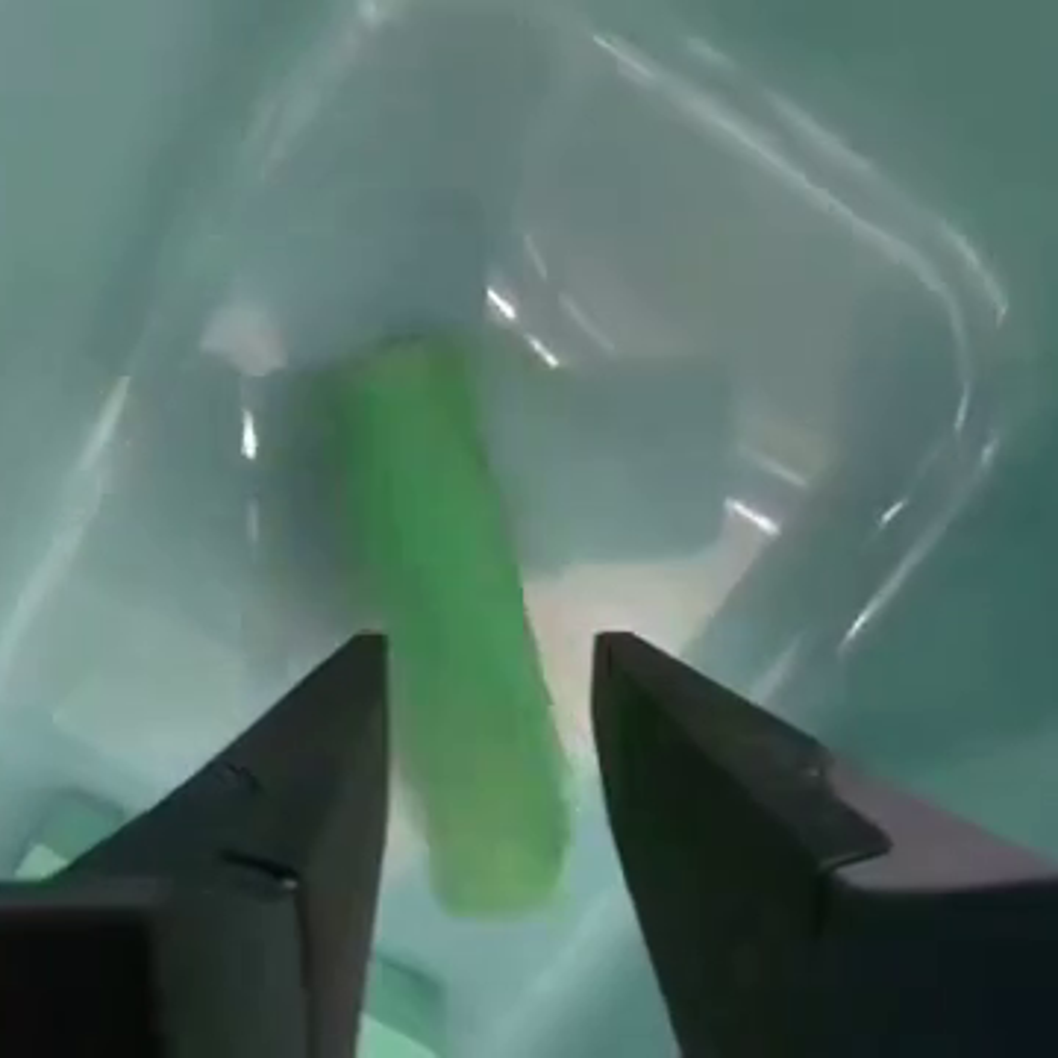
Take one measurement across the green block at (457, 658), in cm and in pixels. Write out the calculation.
Real size ≈ 8.8 cm
Endpoints: (381, 347), (519, 913)
Size in the image = sqrt((519 - 381)^2 + (913 - 347)^2) = 583 px
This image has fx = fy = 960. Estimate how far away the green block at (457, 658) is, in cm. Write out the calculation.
Distance = focal length * real size / size in the image = 960 * 8.8 / 583 = 14.5 cm
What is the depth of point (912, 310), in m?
0.141
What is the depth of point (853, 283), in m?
0.142
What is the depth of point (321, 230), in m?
0.136
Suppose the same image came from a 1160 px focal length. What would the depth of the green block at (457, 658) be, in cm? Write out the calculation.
Distance = focal length * real size / size in the image = 1160 * 8.8 / 583 = 17.5 cm
